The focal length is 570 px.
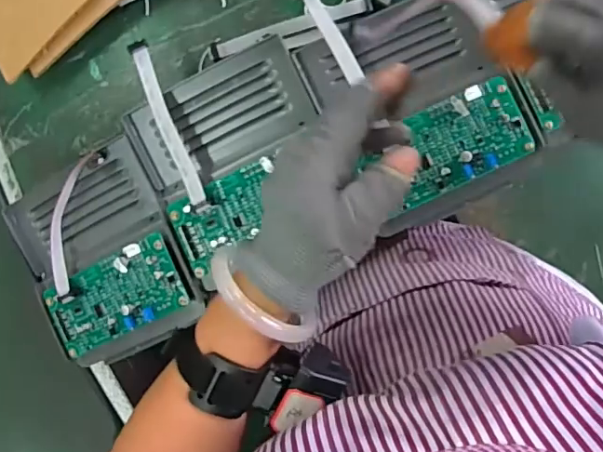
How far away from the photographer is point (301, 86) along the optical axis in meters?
0.458

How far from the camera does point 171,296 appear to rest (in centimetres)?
46.6

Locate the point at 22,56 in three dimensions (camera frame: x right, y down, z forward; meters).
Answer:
(-0.287, -0.163, 0.509)

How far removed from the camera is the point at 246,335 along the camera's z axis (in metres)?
0.315

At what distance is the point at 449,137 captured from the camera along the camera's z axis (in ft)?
1.400

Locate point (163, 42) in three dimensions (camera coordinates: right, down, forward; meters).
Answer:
(-0.139, -0.176, 0.529)

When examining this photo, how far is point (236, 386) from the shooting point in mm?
314

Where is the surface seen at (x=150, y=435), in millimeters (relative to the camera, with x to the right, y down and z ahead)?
(-93, 124, 317)

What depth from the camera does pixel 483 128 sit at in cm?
42.0

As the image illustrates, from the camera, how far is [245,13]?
1.663 feet

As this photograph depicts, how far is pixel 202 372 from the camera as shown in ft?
1.014

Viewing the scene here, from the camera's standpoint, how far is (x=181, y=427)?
0.308 meters

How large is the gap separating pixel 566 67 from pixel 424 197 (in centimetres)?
19.3
